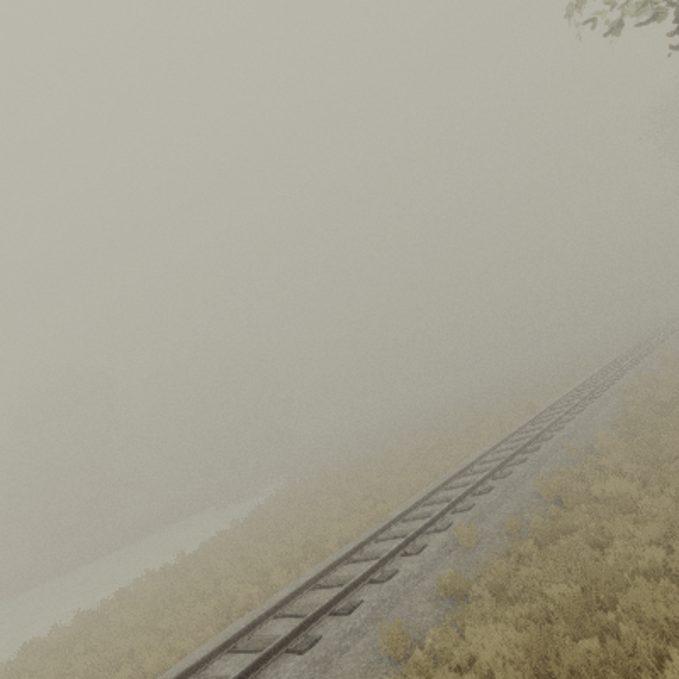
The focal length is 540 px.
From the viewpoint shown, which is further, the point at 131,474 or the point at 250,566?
the point at 131,474

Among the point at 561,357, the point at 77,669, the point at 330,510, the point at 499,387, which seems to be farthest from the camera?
the point at 561,357

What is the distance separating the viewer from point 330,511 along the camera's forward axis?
71.6ft

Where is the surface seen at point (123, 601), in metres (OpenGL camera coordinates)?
(-8.05, -9.47, -20.02)

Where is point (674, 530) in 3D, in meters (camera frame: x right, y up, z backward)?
(5.07, -2.88, -9.72)

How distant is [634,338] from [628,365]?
18349 millimetres

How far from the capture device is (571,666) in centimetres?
710

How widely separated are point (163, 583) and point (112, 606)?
2110mm

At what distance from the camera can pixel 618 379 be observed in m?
26.8

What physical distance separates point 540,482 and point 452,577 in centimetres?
472

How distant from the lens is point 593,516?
1175cm

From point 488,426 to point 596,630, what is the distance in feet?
73.3

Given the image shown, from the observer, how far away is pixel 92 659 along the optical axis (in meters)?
14.1

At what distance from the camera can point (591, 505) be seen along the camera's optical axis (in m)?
12.6

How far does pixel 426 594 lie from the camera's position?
10.4 m

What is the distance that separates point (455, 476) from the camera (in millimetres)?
18013

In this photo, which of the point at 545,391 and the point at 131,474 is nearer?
the point at 545,391

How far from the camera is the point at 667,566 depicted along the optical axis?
30.0 feet

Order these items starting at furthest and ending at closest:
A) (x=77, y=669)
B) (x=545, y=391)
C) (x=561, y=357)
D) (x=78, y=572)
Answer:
(x=561, y=357)
(x=78, y=572)
(x=545, y=391)
(x=77, y=669)

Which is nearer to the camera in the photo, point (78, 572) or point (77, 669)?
point (77, 669)

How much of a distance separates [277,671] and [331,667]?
2.84 feet
